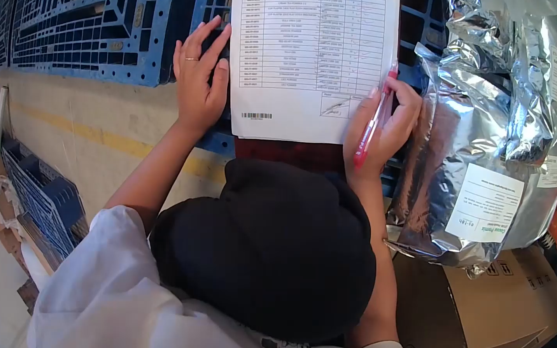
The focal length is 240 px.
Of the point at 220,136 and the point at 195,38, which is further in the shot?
the point at 220,136

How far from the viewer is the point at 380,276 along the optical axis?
0.920ft

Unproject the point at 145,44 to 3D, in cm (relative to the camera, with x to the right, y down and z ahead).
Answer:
(-22.7, -21.2, 31.3)

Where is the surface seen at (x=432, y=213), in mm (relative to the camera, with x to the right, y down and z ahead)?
(176, 48, 232)

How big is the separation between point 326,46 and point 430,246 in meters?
0.274

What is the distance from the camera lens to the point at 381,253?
0.935 feet

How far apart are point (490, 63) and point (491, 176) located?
160mm

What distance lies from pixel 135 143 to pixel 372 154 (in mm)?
621

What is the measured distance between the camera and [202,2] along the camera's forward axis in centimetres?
26.6

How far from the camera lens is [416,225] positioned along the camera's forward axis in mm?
259

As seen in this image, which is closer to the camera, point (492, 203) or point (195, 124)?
point (492, 203)

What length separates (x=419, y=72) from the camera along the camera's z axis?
0.824 feet

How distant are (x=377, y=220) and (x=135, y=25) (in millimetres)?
494

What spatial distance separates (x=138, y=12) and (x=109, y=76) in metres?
0.139

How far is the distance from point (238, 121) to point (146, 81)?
193mm

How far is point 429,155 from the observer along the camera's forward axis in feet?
0.780

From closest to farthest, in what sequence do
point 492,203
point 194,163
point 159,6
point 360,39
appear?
point 492,203, point 360,39, point 159,6, point 194,163

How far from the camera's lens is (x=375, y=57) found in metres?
0.258

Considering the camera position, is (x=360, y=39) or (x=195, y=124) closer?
(x=360, y=39)

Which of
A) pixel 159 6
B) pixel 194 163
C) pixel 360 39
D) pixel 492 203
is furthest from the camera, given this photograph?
pixel 194 163

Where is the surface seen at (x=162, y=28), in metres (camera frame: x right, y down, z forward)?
(-0.189, -0.227, 0.296)

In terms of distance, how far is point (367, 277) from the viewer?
277 mm

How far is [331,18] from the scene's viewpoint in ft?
0.804
